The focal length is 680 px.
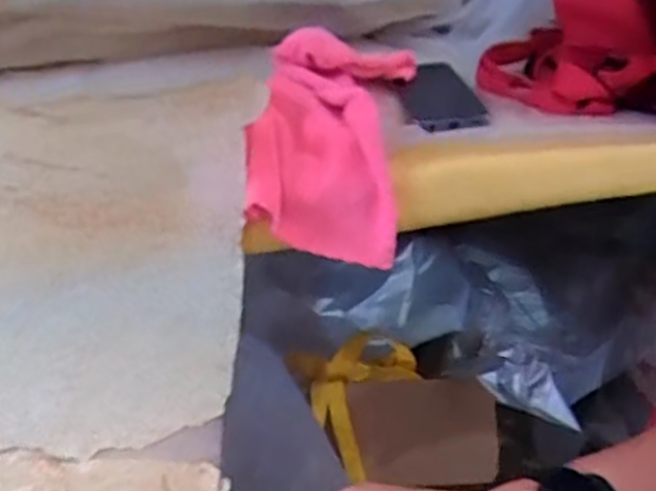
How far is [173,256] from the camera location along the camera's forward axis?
55.0 centimetres

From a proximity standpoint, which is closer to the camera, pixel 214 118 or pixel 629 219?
pixel 214 118

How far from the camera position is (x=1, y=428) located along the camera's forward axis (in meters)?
0.501

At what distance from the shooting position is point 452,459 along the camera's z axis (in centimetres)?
79.2

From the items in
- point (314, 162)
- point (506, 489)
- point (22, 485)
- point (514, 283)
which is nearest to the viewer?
point (506, 489)

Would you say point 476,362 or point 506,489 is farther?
point 476,362

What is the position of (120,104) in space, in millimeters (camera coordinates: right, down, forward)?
(-214, -145, 695)

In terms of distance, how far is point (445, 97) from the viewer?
0.739 m

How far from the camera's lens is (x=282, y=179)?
1.818 ft

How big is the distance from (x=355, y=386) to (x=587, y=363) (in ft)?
1.096

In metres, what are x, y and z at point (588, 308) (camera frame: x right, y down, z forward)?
(0.394, 0.096, 1.023)

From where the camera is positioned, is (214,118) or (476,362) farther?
(476,362)

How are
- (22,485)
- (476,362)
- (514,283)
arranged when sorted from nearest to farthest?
(22,485) < (476,362) < (514,283)

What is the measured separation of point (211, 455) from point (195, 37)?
0.507 m

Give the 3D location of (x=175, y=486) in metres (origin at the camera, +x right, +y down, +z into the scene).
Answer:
(-0.103, 0.163, 0.456)

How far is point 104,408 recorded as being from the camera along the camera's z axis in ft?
1.671

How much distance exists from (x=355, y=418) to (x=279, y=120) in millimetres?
379

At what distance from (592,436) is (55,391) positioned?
2.639 feet

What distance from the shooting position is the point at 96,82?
741mm

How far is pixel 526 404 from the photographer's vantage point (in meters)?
0.785

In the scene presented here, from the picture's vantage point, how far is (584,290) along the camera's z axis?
100.2cm

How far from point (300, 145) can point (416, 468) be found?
1.415 feet

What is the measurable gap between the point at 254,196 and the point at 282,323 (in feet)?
1.471
